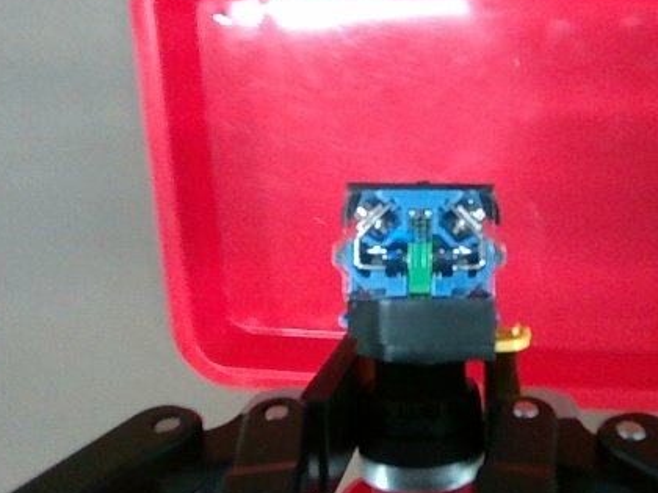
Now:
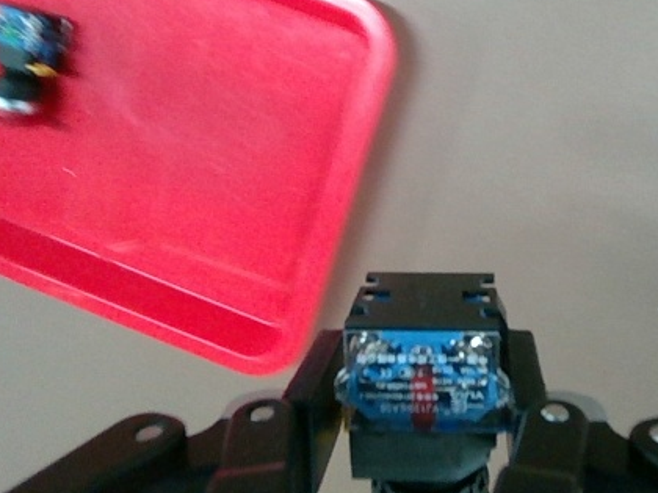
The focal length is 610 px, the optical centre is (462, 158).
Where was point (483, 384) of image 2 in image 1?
moved
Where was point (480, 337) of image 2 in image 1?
moved
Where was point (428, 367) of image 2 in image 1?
moved
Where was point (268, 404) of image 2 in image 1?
on the gripper
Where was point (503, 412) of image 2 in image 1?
on the gripper
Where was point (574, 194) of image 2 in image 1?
out of view
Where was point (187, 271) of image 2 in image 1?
[552, 324]
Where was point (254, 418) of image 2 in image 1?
on the gripper
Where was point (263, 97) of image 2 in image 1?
[598, 98]
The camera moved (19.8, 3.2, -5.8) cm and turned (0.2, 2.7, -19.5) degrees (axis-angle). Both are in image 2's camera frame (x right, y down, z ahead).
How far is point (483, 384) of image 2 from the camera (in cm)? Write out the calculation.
Match in image 1: it moved, so can't triangulate
Depth ≈ 12.6 cm
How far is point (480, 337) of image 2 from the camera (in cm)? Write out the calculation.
Match in image 1: it moved, so can't triangulate
Depth ≈ 12.7 cm
